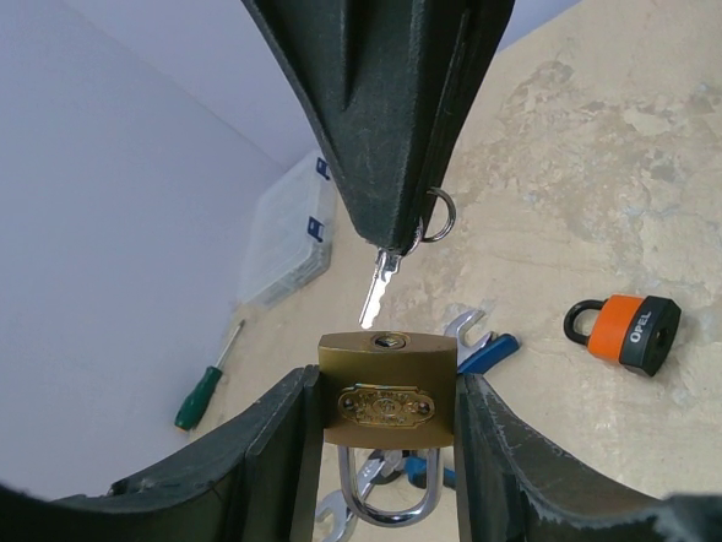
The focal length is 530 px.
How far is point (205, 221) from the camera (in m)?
0.773
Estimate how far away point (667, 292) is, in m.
0.331
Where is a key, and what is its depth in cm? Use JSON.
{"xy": [386, 264], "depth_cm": 13.9}
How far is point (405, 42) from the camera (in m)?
0.117
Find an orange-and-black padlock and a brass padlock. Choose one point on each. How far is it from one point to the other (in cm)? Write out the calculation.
Orange-and-black padlock: pixel (633, 334), depth ≈ 30.7 cm
Brass padlock: pixel (386, 368), depth ≈ 13.3 cm
Difference across the image ≈ 13.3 cm
Depth difference = 30.7 − 13.3 = 17.4 cm
Total distance = √(difference across the image² + depth difference²) = √(13.3² + 17.4²) = 21.9 cm
